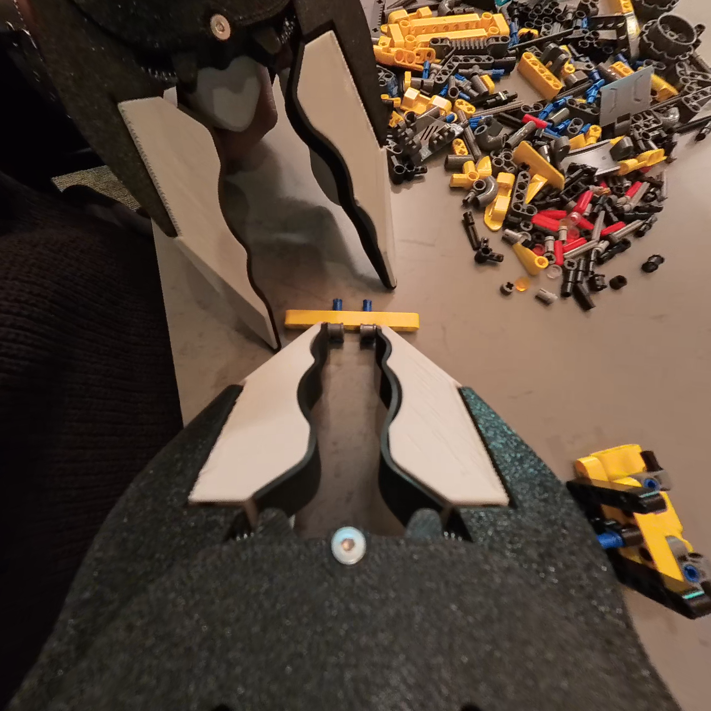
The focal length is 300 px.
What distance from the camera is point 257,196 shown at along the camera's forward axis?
7.25 inches

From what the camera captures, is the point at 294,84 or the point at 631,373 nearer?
the point at 294,84

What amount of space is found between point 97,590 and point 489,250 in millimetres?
198

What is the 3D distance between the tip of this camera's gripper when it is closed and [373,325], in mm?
10

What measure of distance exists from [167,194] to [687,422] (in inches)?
10.28

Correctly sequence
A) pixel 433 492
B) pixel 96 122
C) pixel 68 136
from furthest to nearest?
pixel 68 136 > pixel 96 122 > pixel 433 492

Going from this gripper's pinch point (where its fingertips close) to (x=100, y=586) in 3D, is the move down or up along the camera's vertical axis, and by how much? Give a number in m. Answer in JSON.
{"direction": "down", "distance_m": 0.053}

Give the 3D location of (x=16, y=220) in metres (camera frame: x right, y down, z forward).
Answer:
(-0.161, -0.064, 0.142)

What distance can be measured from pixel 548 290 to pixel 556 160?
8.6cm

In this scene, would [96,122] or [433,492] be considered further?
[96,122]

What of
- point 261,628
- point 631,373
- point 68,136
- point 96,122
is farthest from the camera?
point 68,136

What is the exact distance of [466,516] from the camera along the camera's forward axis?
0.06 meters

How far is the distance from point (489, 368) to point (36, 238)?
232mm

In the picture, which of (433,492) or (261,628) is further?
(433,492)

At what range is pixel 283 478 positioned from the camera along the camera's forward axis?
6.6 centimetres

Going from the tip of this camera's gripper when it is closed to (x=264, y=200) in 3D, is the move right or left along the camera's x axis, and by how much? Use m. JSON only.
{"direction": "left", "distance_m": 0.056}

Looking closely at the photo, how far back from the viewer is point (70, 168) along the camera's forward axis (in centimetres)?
22.5

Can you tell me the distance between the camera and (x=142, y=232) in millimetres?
182

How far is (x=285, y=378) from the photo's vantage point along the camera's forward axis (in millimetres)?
98

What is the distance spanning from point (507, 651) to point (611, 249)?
0.709 ft

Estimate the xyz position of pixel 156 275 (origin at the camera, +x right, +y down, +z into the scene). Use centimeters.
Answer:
(-11.8, -4.7, 17.6)

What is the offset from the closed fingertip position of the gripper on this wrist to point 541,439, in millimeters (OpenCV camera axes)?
(94, 57, -2)

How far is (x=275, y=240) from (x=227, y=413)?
125 millimetres

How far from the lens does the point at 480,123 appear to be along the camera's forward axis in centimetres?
19.5

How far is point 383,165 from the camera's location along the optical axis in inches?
5.30

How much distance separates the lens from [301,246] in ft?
0.58

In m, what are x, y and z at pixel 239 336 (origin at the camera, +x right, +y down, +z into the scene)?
(-0.062, -0.010, 0.160)
